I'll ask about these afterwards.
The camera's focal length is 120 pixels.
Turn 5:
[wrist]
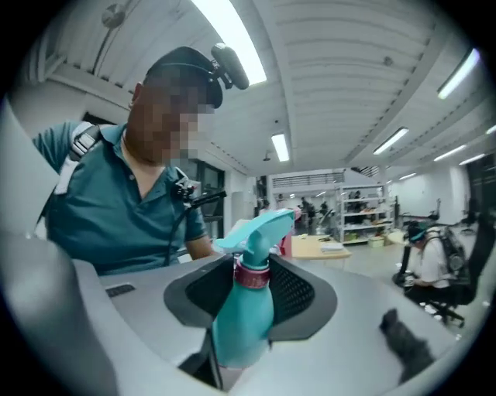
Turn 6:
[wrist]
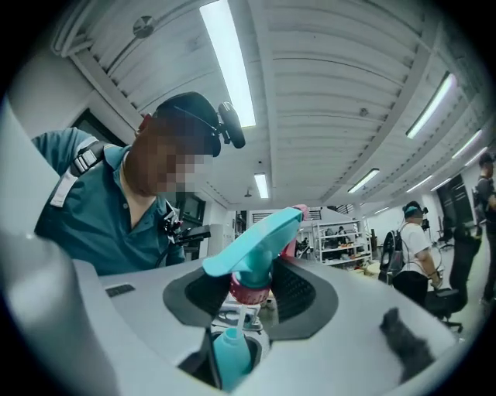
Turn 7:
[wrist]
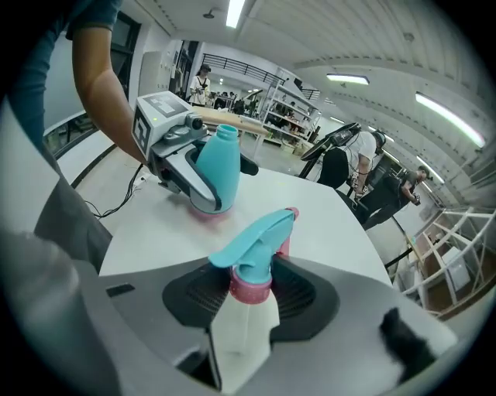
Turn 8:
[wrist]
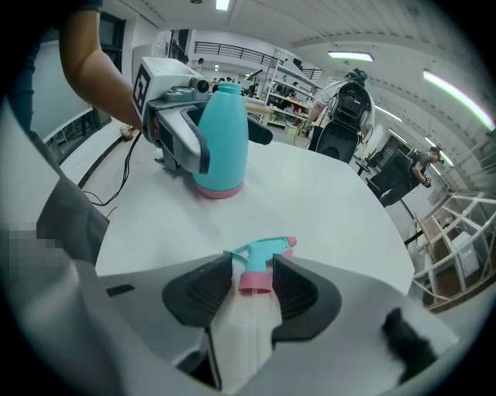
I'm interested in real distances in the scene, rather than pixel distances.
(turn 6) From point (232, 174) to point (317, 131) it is 2.0 metres.
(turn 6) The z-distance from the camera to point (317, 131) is 1.5 metres.
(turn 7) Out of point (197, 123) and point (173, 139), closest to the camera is point (173, 139).
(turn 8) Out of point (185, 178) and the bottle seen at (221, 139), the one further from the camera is point (185, 178).
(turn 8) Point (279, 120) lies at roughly 3.6 metres from the camera.
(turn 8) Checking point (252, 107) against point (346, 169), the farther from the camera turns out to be point (252, 107).
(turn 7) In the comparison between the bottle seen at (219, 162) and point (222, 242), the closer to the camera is the bottle seen at (219, 162).
